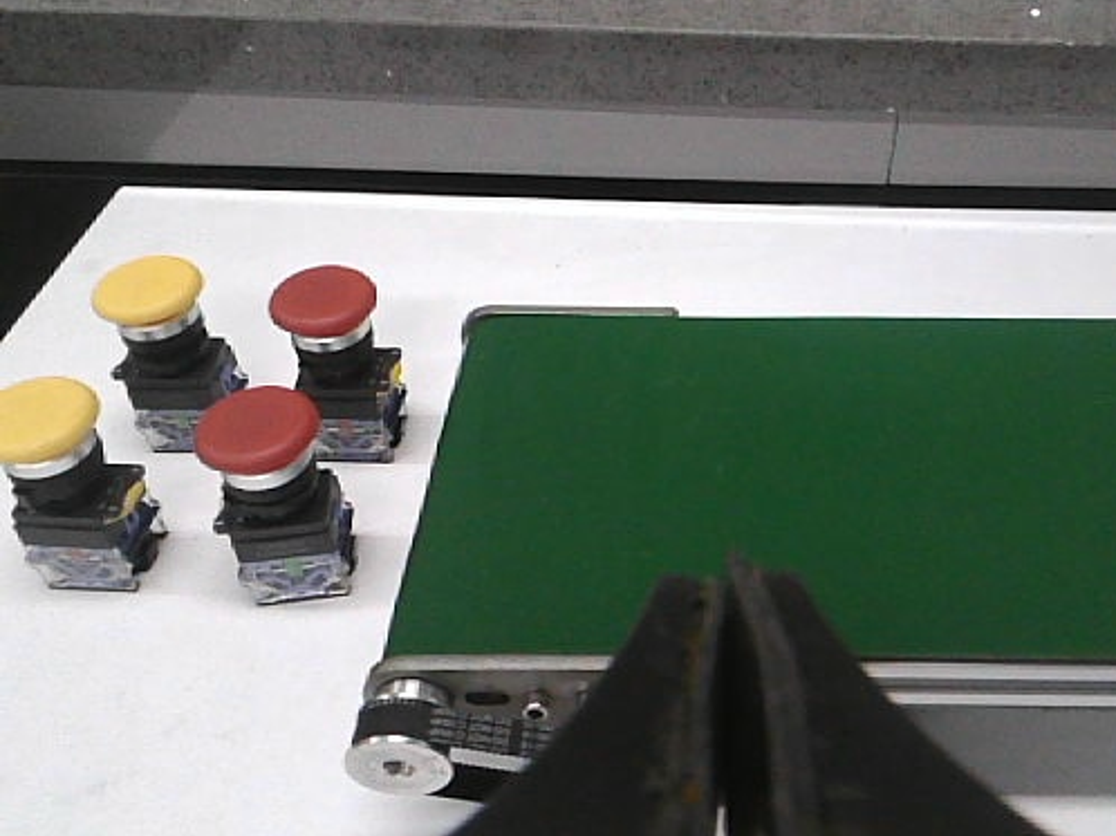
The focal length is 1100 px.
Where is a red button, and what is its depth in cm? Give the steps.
Location: (321, 303)
Endpoints: (270, 301), (375, 301)
Apparent size = 375 − 270 = 105 px
Real size ≈ 3.7 cm
Distance from the camera = focal length × real size ÷ apparent size = 1100 × 3.7 ÷ 105 = 38.8 cm
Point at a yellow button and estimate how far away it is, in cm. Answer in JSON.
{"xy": [146, 292], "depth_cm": 40.5}
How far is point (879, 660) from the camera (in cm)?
30.2
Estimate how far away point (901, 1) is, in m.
0.556
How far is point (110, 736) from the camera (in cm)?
35.3
